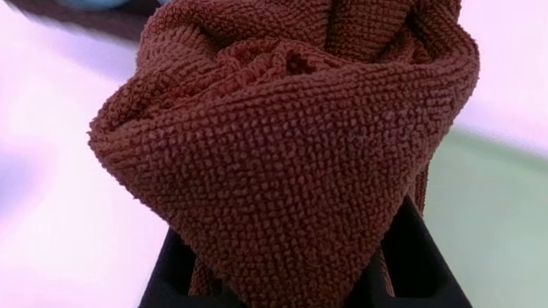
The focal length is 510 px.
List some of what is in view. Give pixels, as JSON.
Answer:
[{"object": "brown towel", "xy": [290, 133]}]

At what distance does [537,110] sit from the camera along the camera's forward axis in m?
0.34

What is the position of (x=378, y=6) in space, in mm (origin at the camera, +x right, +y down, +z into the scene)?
(18, -26, 90)

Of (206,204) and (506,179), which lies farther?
(506,179)

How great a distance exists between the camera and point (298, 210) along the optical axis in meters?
0.07

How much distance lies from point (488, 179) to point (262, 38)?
0.927ft

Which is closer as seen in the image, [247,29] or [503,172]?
[247,29]

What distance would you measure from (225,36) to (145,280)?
33.7cm

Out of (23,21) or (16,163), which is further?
(23,21)

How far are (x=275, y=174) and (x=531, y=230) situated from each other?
294mm

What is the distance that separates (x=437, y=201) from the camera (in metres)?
0.34

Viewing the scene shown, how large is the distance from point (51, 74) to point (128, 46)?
0.285 ft

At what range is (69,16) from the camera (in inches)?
13.84

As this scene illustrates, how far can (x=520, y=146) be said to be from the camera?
0.33 meters

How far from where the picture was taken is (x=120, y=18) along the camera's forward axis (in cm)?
33.2

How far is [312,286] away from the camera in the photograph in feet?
0.26

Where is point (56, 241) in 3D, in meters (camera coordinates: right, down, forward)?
(-0.187, 0.075, 0.423)

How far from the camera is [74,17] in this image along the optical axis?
349 mm
